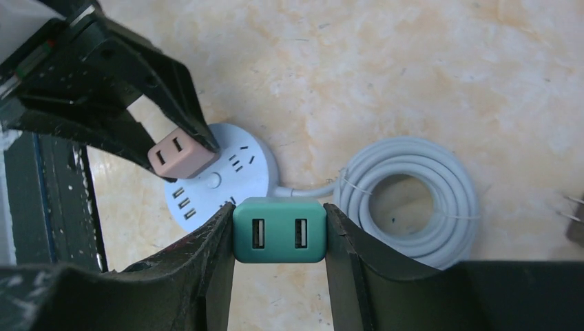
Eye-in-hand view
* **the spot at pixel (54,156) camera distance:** 14.4 inches.
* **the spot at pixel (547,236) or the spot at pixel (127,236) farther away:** The spot at pixel (127,236).
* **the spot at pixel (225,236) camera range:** 4.3 inches.
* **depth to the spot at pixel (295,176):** 11.1 inches.
